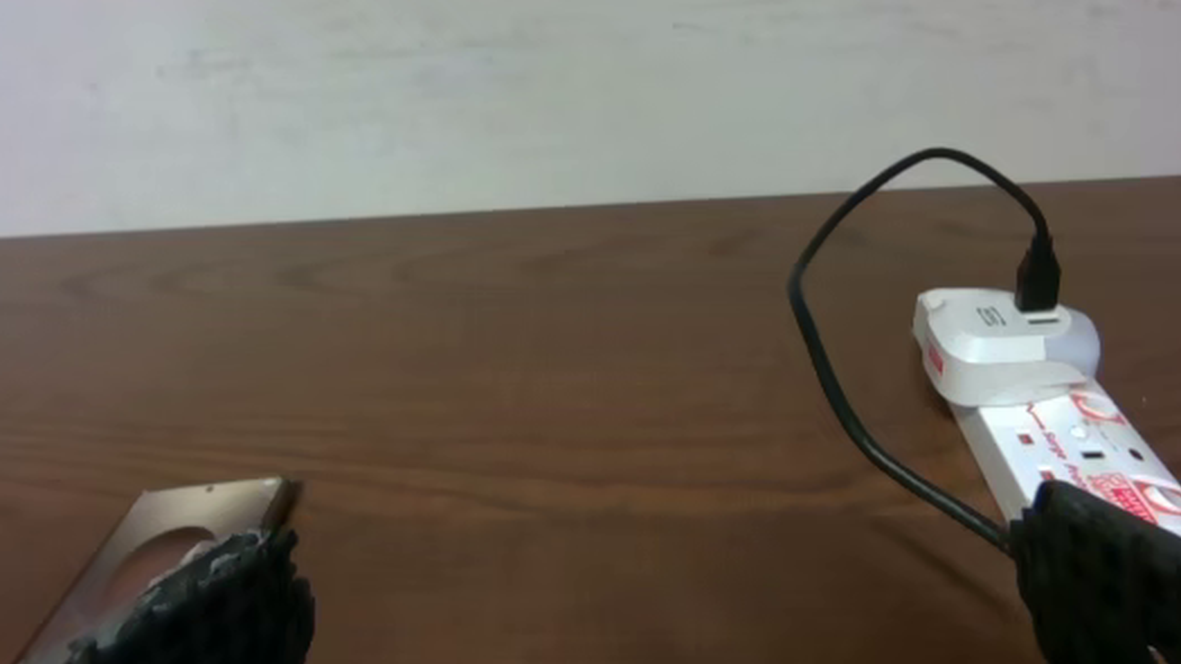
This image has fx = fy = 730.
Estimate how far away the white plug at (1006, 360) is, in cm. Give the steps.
Actual size ≈ 5.1 cm
Endpoints: (1006, 293), (1006, 404)
Apparent size = 404 − 293 = 111 px
Distance = focal length × actual size ÷ apparent size = 730 × 5.1 ÷ 111 = 33.5 cm
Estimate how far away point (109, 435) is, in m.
0.40
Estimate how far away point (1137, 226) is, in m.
0.51
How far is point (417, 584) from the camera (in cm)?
29.7
